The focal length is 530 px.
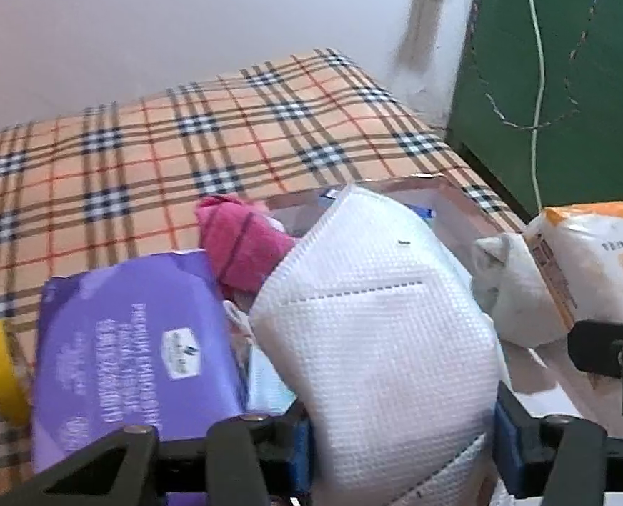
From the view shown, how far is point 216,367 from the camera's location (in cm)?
22.2

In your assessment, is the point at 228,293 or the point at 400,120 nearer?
the point at 228,293

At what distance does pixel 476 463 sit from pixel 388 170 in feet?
1.228

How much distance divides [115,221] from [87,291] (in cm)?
16.8

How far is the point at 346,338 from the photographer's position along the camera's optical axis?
0.125 m

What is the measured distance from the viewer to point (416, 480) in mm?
113

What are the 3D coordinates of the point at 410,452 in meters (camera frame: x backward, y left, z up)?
(-0.113, -0.021, -0.045)

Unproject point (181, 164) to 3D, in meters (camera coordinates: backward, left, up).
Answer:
(-0.467, 0.119, 0.079)

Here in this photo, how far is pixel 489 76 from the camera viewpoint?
3.451 ft

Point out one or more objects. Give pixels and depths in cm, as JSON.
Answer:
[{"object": "white cloth", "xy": [510, 285], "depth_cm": 29.8}, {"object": "plaid bedsheet", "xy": [124, 156], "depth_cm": 46.8}, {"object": "purple wipes pack", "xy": [138, 349], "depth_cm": 22.5}, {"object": "white folded face mask", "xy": [381, 328], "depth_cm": 12.8}, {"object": "yellow tape roll", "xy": [6, 371], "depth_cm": 23.5}]

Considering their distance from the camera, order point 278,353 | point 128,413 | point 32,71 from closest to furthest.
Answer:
point 278,353
point 128,413
point 32,71

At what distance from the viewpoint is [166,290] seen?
0.832 feet

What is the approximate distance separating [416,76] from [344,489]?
1.180 m

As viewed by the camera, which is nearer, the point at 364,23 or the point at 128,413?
the point at 128,413

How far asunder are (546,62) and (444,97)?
0.384 meters

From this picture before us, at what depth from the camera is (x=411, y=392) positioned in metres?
0.119

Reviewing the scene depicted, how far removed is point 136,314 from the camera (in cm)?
24.0

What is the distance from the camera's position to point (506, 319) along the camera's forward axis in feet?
0.995
